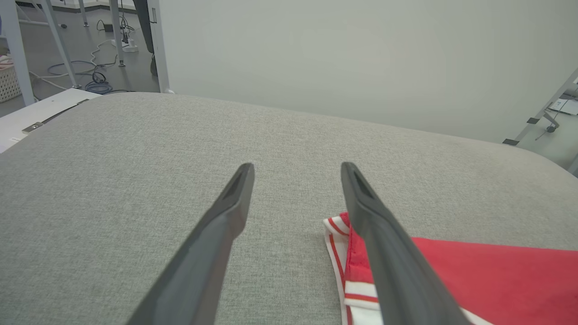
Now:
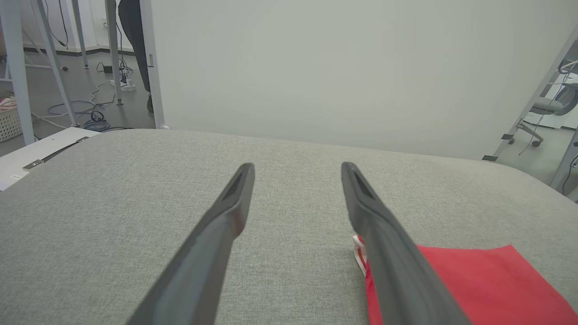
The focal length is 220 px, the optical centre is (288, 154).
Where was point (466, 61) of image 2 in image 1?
[506, 33]
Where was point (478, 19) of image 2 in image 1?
out of view
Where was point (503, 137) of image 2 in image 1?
[529, 121]
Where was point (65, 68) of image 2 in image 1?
[63, 26]
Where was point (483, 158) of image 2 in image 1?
[504, 141]
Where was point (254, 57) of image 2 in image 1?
[270, 15]
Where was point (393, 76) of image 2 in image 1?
[423, 45]
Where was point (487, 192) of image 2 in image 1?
[518, 180]
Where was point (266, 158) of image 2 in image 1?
[284, 131]
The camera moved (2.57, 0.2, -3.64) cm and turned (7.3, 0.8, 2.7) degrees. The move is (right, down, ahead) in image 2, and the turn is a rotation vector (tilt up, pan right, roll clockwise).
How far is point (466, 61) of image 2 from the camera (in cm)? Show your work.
Same point in image 1: (506, 33)
Lens distortion: too large to triangulate
Estimated depth: about 61.9 cm
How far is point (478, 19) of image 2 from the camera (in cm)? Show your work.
Same point in image 1: out of view, so can't triangulate
Estimated depth: about 56.1 cm
